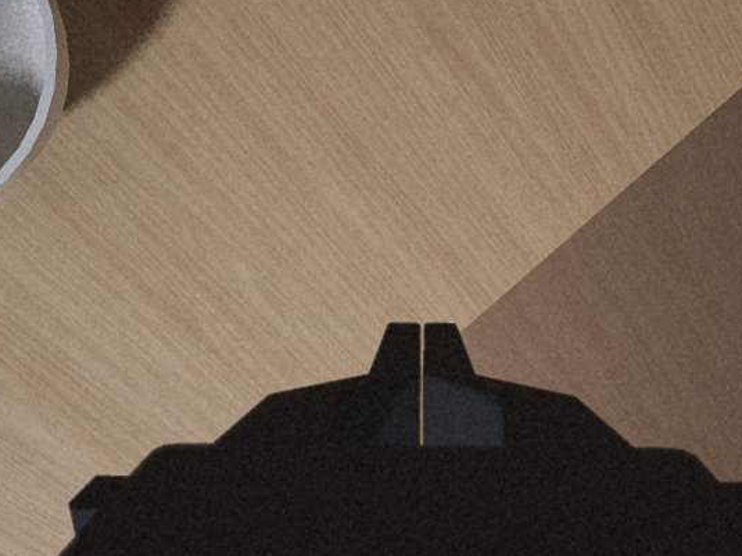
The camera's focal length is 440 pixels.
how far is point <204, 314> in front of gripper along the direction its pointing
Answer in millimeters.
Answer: 87 mm
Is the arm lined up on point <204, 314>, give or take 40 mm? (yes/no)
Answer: no
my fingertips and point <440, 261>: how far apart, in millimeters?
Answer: 112 mm
